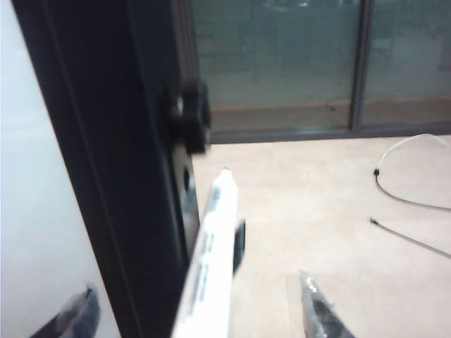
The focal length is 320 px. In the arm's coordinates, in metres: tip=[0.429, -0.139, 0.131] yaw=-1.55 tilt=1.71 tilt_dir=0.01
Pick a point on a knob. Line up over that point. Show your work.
Knob: pixel (194, 120)
Going straight down, the gripper lands at: (199, 292)
Offset right in the picture ≈ 0.002 m
Offset up in the picture ≈ 0.013 m
Picture right, in the arm's axes = (cos(yaw), sin(yaw)) = (cos(-1.55), sin(-1.55)) = (0.021, -1.000)
Picture up, in the arm's axes = (-sin(yaw), cos(yaw)) = (1.000, 0.021)
Move = offset right × picture right + offset up × picture up = 0.002 × (0.021, -1.000) + 0.013 × (1.000, 0.021) = (0.013, -0.002) m
Goal = tip + move = (0.429, -0.139) + (0.013, -0.002) = (0.442, -0.141) m
Distance to move = √(0.013² + (-0.002)²) = 0.013 m
Lined up before the move (within 0.02 m)? 0.013 < 0.02, so yes
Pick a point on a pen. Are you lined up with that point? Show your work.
Pen: pixel (212, 240)
Going straight down, the gripper lands at: (199, 292)
Offset right in the picture ≈ 0.002 m
Offset up in the picture ≈ 0.020 m
Picture right, in the arm's axes = (cos(yaw), sin(yaw)) = (cos(-1.55), sin(-1.55)) = (0.021, -1.000)
Picture up, in the arm's axes = (-sin(yaw), cos(yaw)) = (1.000, 0.021)
Move = offset right × picture right + offset up × picture up = 0.002 × (0.021, -1.000) + 0.020 × (1.000, 0.021) = (0.020, -0.002) m
Goal = tip + move = (0.429, -0.139) + (0.020, -0.002) = (0.449, -0.141) m
Distance to move = √(0.020² + (-0.002)²) = 0.02010 m
Lined up (within 0.02 m)? 0.02010 ≥ 0.02, so no
